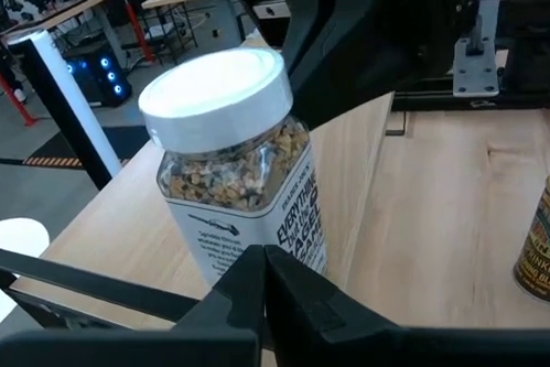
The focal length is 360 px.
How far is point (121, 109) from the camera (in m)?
3.188
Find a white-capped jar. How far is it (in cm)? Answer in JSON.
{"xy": [236, 176], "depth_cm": 11.0}
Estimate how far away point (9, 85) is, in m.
3.484
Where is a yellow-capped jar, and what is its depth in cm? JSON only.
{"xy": [549, 268], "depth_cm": 25.5}
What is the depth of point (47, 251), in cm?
24.1
